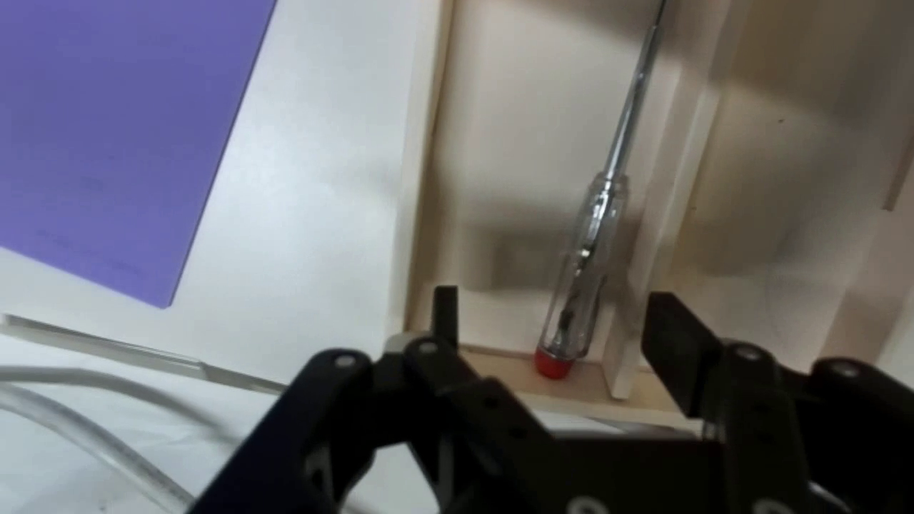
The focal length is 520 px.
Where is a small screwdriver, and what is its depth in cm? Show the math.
Pixel: (593, 243)
Endpoints: (553, 378), (658, 36)
Size in the image = sqrt((658 - 553)**2 + (378 - 36)**2) = 358 px
Physical size ~ 13.0 cm
Depth = focal length * physical size / size in the image = 520 * 13.0 / 358 = 18.9 cm
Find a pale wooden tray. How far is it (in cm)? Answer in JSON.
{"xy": [413, 213], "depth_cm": 18.1}
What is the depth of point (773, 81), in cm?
18.2
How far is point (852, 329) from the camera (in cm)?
21.1
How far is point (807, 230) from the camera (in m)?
0.20
